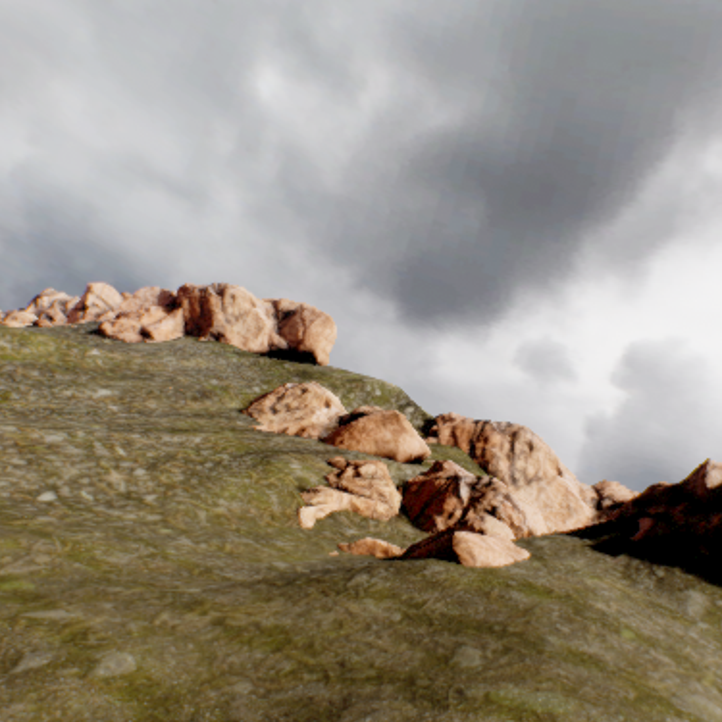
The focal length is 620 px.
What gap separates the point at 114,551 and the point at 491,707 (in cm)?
1676

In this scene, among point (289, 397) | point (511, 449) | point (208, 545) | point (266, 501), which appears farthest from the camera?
point (511, 449)

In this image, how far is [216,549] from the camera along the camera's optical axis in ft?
86.9

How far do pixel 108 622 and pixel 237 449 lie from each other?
30848 millimetres

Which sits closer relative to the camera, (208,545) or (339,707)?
(339,707)

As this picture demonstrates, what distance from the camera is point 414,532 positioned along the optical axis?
40.2m

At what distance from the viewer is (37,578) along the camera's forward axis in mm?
18413

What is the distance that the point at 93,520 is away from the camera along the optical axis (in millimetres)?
28327

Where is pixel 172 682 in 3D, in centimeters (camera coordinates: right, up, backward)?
(-370, -649, -1233)

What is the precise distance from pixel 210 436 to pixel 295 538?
65.1ft

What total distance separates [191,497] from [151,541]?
9.21m

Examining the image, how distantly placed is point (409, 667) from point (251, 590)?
698 cm

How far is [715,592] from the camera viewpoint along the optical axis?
1858 centimetres

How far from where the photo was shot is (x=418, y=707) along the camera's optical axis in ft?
34.4

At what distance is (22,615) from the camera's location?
15065 millimetres

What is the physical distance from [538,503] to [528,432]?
38.2 ft

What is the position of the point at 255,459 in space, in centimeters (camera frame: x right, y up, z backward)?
(-714, -712, -4358)

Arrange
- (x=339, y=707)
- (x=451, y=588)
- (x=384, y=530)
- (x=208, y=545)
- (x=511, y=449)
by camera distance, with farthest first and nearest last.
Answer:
(x=511, y=449) → (x=384, y=530) → (x=208, y=545) → (x=451, y=588) → (x=339, y=707)

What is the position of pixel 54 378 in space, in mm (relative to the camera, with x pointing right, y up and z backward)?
(-29736, -2219, -64591)

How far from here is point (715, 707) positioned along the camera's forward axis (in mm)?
11282

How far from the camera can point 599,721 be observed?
9.97 metres

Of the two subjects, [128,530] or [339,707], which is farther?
[128,530]

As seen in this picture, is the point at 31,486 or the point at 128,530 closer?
the point at 128,530
